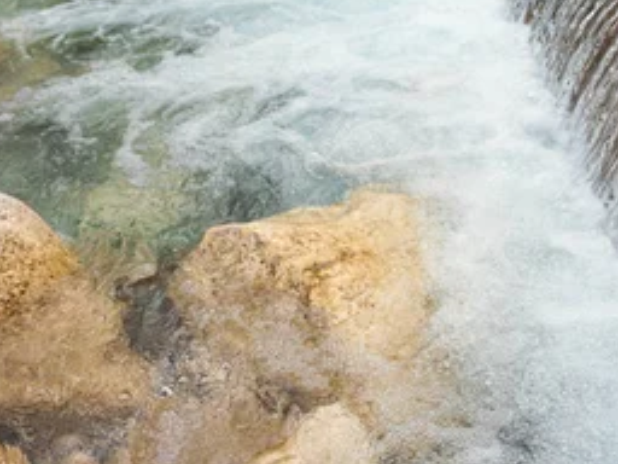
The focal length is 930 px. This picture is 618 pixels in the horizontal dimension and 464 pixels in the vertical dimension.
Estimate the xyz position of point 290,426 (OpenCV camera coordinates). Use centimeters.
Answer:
(-6, 69, 336)

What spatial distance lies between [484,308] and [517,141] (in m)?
1.54

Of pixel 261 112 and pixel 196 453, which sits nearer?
pixel 196 453

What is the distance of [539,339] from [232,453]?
4.27 feet

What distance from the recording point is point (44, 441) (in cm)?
342

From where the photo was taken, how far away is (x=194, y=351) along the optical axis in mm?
3706

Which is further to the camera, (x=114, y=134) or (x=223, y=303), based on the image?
(x=114, y=134)

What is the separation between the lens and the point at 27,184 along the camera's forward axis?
5055 mm

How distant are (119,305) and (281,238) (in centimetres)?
73

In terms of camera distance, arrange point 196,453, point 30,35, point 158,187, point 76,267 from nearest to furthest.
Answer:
point 196,453, point 76,267, point 158,187, point 30,35

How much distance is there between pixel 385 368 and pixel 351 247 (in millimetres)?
637

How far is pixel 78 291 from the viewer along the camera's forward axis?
13.1ft

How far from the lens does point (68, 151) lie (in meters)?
5.36

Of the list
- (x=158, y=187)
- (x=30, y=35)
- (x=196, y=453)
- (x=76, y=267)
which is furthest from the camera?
(x=30, y=35)

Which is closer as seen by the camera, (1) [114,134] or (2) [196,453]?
(2) [196,453]

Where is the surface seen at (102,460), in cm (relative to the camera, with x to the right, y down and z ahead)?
(-71, 79, 334)

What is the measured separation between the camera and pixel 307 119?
215 inches

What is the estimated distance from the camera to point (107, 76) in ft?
20.6

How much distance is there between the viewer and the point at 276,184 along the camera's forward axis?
490 cm

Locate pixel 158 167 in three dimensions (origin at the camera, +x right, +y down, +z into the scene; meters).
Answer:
(-0.82, -0.35, 5.12)

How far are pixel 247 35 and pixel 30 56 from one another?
152cm

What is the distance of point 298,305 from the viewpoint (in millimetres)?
3766

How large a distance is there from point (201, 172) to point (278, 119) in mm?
703
